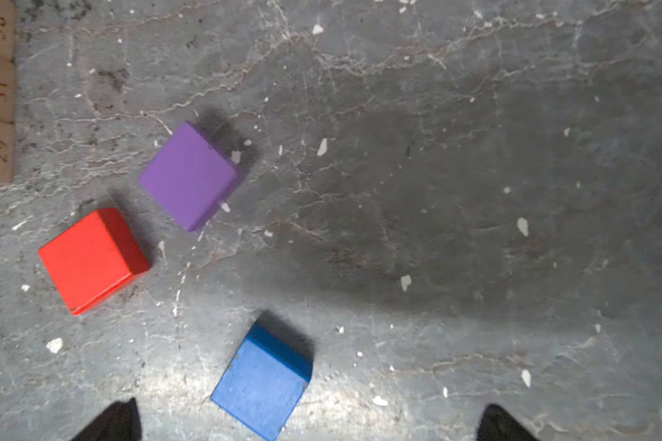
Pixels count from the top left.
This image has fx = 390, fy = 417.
Input: For the purple cube seen at (190, 175) to switch to the other side of the gripper, must it move left or right in the camera's view?
Output: right
Input: Two claims: the blue cube seen at (263, 383) is to the left of the red cube seen at (95, 261), or the blue cube seen at (263, 383) is to the right of the red cube seen at (95, 261), from the camera's view. Which direction appears in the true claim: right or left?
Output: right
Input: With sorted(objs, key=lambda o: -o.x), would the red cube seen at (95, 261) appear after or before a detection at the image's centre column?
Output: after
Input: To drop the purple cube seen at (190, 175) out of the shot soonest, which way should the camera pan, right or left?
Output: right
